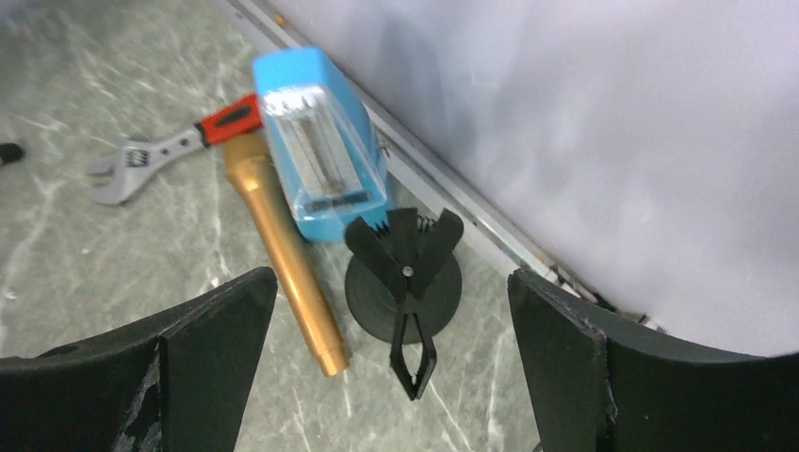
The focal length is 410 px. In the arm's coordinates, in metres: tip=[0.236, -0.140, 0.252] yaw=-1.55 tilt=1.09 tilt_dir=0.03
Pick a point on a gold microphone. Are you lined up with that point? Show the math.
Gold microphone: at (283, 250)
Where the gripper would land if lowered straight down: (394, 280)
Error right in the image ~ -0.110 m
Error up in the image ~ 0.042 m
Image right, in the arm's axes = (cos(yaw), sin(yaw)) = (cos(-1.55), sin(-1.55)) = (0.021, -1.000)
Image up, in the arm's axes = (-sin(yaw), cos(yaw)) = (1.000, 0.021)
Move = error right * image right + error up * image up = -0.110 * (0.021, -1.000) + 0.042 * (1.000, 0.021) = (0.040, 0.111) m
New position = tip + move = (0.236, -0.140) + (0.040, 0.111) = (0.276, -0.029) m
Length of the move = sqrt(0.040**2 + 0.111**2) = 0.118 m
Lined up (within 0.02 m)? 0.118 >= 0.02, so no
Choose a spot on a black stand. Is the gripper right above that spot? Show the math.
Black stand: at (405, 282)
Where the gripper would land if lowered straight down: (394, 280)
Error right in the image ~ 0.005 m
Error up in the image ~ -0.001 m
Image right, in the arm's axes = (cos(yaw), sin(yaw)) = (cos(-1.55), sin(-1.55)) = (0.021, -1.000)
Image up, in the arm's axes = (-sin(yaw), cos(yaw)) = (1.000, 0.021)
Move = error right * image right + error up * image up = 0.005 * (0.021, -1.000) + (-0.001) * (1.000, 0.021) = (-0.001, -0.005) m
New position = tip + move = (0.236, -0.140) + (-0.001, -0.005) = (0.235, -0.145) m
Length of the move = sqrt((-0.001)**2 + (-0.005)**2) = 0.005 m
Lined up (within 0.02 m)? 0.005 < 0.02, so yes
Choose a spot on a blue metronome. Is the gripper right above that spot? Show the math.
Blue metronome: at (320, 156)
Where the gripper would land if lowered straight down: (394, 280)
Error right in the image ~ -0.054 m
Error up in the image ~ 0.089 m
Image right, in the arm's axes = (cos(yaw), sin(yaw)) = (cos(-1.55), sin(-1.55)) = (0.021, -1.000)
Image up, in the arm's axes = (-sin(yaw), cos(yaw)) = (1.000, 0.021)
Move = error right * image right + error up * image up = -0.054 * (0.021, -1.000) + 0.089 * (1.000, 0.021) = (0.088, 0.056) m
New position = tip + move = (0.236, -0.140) + (0.088, 0.056) = (0.324, -0.084) m
Length of the move = sqrt(0.088**2 + 0.056**2) = 0.104 m
Lined up (within 0.02 m)? 0.104 >= 0.02, so no
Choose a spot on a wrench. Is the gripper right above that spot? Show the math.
Wrench: at (170, 151)
Where the gripper would land if lowered straight down: (394, 280)
Error right in the image ~ -0.237 m
Error up in the image ~ 0.146 m
Image right, in the arm's axes = (cos(yaw), sin(yaw)) = (cos(-1.55), sin(-1.55)) = (0.021, -1.000)
Image up, in the arm's axes = (-sin(yaw), cos(yaw)) = (1.000, 0.021)
Move = error right * image right + error up * image up = -0.237 * (0.021, -1.000) + 0.146 * (1.000, 0.021) = (0.141, 0.240) m
New position = tip + move = (0.236, -0.140) + (0.141, 0.240) = (0.377, 0.100) m
Length of the move = sqrt(0.141**2 + 0.240**2) = 0.278 m
Lined up (within 0.02 m)? 0.278 >= 0.02, so no
